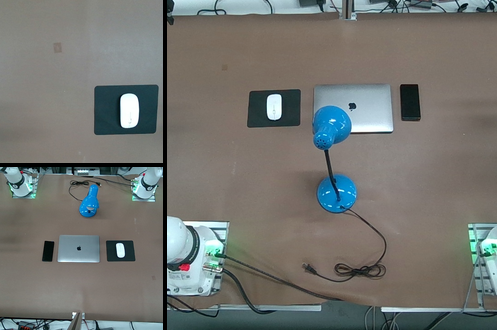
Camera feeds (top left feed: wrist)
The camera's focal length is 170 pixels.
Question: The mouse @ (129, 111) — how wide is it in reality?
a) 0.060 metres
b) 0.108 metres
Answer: a)

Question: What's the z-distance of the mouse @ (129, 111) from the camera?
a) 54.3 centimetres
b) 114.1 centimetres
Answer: a)

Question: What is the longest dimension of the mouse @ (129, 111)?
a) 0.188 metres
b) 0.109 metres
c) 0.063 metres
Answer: b)

